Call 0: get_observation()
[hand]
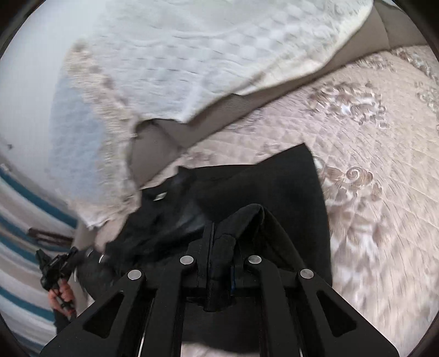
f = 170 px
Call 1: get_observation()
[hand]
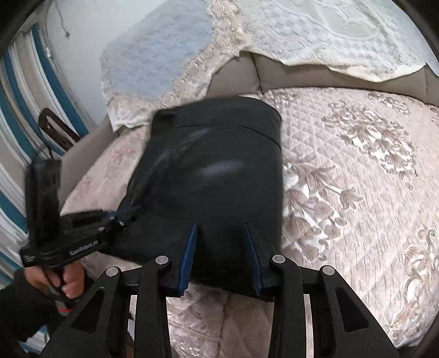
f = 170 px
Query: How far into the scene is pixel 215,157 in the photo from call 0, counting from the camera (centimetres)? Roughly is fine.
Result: roughly 34cm
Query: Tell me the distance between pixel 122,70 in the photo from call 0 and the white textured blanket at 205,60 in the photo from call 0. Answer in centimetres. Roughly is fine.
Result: roughly 20cm
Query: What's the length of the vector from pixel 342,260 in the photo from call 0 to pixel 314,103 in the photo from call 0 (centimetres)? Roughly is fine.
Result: roughly 26cm
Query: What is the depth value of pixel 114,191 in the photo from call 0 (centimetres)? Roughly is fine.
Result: roughly 49cm
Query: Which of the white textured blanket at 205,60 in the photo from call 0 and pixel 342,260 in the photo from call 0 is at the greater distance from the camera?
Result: the white textured blanket at 205,60 in the photo from call 0
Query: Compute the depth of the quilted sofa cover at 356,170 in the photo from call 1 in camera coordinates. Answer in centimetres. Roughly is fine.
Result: roughly 16cm
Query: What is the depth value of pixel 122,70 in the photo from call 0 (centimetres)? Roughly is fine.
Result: roughly 27cm
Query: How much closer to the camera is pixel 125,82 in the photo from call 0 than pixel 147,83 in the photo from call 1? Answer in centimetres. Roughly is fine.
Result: 21cm
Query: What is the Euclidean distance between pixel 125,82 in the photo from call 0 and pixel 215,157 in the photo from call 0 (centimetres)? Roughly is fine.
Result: roughly 28cm
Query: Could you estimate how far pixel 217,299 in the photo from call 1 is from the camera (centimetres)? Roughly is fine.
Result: roughly 14cm
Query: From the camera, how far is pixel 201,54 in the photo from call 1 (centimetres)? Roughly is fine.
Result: roughly 41cm
